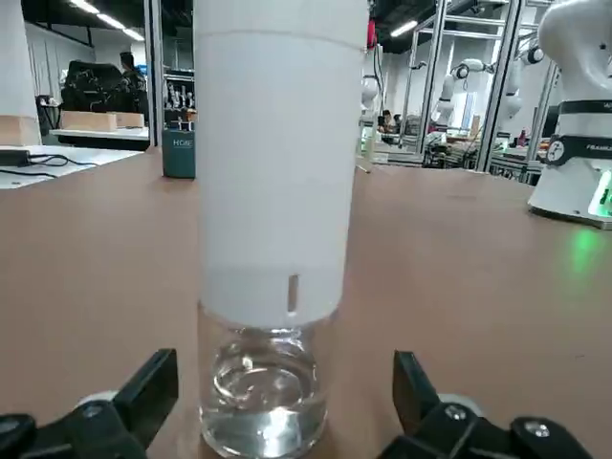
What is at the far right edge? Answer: It is part of a white robot arm with a glowing green light on its base.
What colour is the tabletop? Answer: The tabletop is brown.
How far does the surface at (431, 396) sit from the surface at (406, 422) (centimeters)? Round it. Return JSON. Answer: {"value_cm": 2}
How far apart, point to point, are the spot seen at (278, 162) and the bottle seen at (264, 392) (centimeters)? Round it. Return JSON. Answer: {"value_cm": 9}
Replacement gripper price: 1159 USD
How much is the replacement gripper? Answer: 1159 USD
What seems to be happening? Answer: A gripper seems to be approaching an upright cylindrical container, perhaps to grasp it.
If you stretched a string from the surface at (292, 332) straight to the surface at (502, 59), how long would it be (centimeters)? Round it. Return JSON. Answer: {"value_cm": 177}
